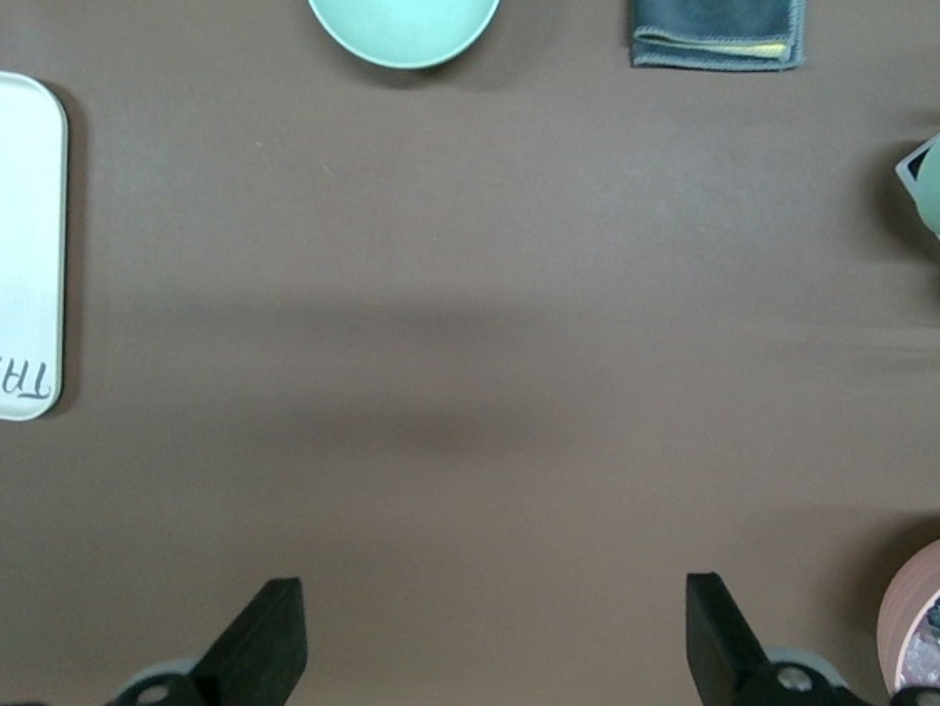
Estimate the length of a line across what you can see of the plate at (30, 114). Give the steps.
True size ~ 26.1 cm
Edges: (33, 81), (33, 418)
Apparent size = 418 - 81 = 337 px
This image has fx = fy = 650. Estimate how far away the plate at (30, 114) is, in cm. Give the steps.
Distance from the camera = focal length * true size / apparent size = 650 * 26.1 / 337 = 50.3 cm
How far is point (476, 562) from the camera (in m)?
0.54
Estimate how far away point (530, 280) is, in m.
0.50
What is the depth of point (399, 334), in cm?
50.9
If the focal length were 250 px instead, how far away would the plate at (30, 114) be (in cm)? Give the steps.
Distance from the camera = focal length * true size / apparent size = 250 * 26.1 / 337 = 19.4 cm
